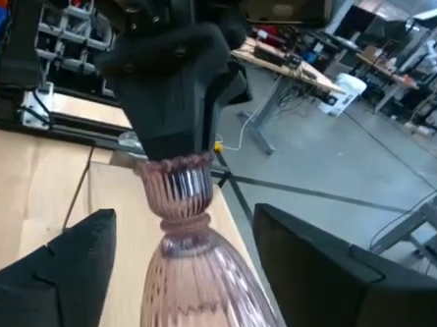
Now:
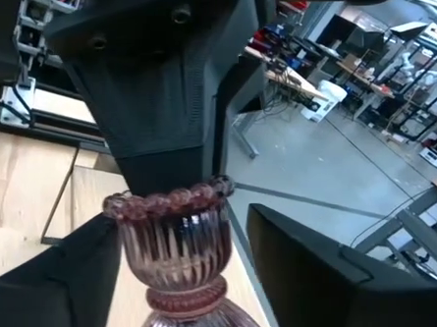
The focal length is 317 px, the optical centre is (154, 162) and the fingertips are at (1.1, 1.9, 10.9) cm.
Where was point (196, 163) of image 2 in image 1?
[190, 141]
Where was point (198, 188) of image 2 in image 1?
[191, 156]
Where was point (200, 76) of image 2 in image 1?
[192, 86]
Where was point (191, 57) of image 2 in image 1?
[186, 75]
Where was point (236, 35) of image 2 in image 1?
[215, 62]
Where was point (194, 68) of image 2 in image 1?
[189, 81]
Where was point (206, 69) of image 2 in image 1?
[196, 82]
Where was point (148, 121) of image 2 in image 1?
[160, 115]
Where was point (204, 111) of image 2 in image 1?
[195, 107]
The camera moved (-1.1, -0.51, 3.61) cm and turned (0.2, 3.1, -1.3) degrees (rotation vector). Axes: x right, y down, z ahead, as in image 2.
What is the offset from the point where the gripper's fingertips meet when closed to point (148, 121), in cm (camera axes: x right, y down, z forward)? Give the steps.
Same point in image 1: (160, 115)
Lens distortion: small
With the camera's turn undone = (160, 115) rotated by (-0.2, -3.1, 1.3) degrees = (144, 116)
Shift in y = 116 - 121 = -5 px, too small to triangulate
Depth ~ 9.7 cm
Right of the camera = (x - centre x) * depth / focal length = (148 - 154) * 9.7 / 317 = -0.2 cm
Down from the camera = (y - centre y) * depth / focal length = (121 - 162) * 9.7 / 317 = -1.3 cm
From the fingertips = (right, down, depth) - fingertips = (-0.2, -1.3, 9.7) - (1.1, 1.9, 10.9) = (-1.3, -3.2, -1.2) cm
Between the fingers? no
